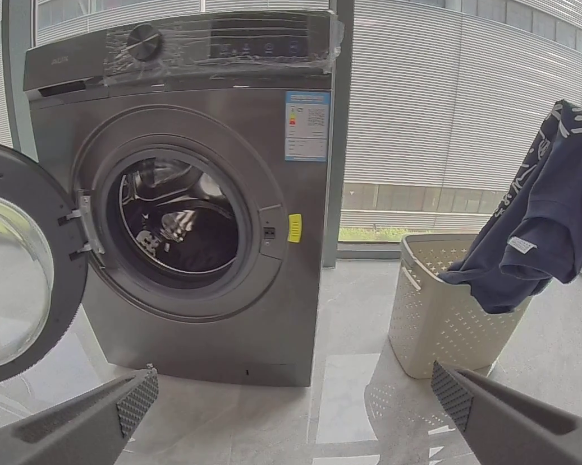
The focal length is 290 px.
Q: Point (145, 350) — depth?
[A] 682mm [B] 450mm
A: A
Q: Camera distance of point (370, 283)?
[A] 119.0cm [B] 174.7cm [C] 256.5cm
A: A
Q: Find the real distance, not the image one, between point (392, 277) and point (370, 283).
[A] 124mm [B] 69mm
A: A
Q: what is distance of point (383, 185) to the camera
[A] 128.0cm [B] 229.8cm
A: A
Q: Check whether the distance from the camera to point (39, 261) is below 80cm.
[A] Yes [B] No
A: A
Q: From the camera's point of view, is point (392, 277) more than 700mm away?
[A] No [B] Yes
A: B
